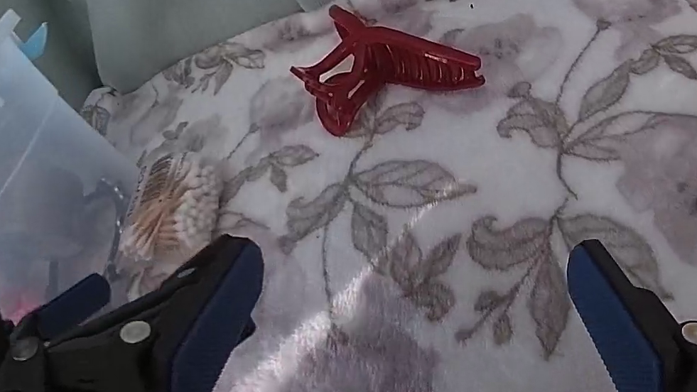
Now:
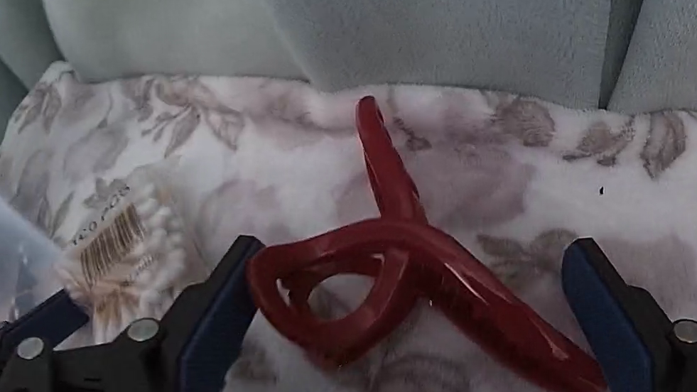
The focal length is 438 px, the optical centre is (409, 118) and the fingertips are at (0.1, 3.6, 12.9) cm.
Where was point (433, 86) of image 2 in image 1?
out of view
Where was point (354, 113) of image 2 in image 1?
[331, 17]
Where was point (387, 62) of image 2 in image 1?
out of view
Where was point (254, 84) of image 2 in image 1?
[266, 27]
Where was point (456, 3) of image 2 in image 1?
out of view
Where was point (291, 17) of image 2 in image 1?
out of view
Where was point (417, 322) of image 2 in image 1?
[387, 92]
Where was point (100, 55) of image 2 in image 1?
[150, 52]
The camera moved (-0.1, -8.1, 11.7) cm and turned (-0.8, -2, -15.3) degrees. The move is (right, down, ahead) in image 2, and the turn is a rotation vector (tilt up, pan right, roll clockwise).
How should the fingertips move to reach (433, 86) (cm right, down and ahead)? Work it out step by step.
In image 1: out of view, so can't triangulate
Depth ≈ 16.2 cm
Right of the camera = (x − centre x) × depth / focal length = (433 − 409) × 16.2 / 438 = 0.9 cm
Down from the camera = (y − centre y) × depth / focal length = (86 − 118) × 16.2 / 438 = -1.2 cm
From the fingertips = (right, down, depth) − fingertips = (0.9, -1.2, 16.2) − (0.1, 3.6, 12.9) = (0.8, -4.8, 3.3) cm
Would the fingertips close on that exact spot? no
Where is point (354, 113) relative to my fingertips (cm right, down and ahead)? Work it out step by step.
In image 1: (331, 17)
Lens distortion: small
Corrected for the turn = (331, 17) rotated by (0.8, 2, 15.3) degrees = (376, -4)
Shift in y = -4 − 113 = -117 px
Pixels from centre = -4 − 118 = -122 px
Depth = (focal length × move down − pixels from centre × move ahead) / shift = (438 × (-8.1) − (-122) × 11.7) / (-117) = (-3547.8 − (-1427.4)) / (-117) = -2120.4 / (-117) = 18.1 cm
Right of the camera = (x − centre x) × depth / focal length = (354 − 409) × 18.1 / 438 = -2.3 cm
Down from the camera = (y − centre y) × depth / focal length = (113 − 118) × 18.1 / 438 = -0.2 cm
From the fingertips = (right, down, depth) − fingertips = (-2.3, -0.2, 18.1) − (0.1, 3.6, 12.9) = (-2.4, -3.8, 5.2) cm
Would the fingertips close on that exact spot? no
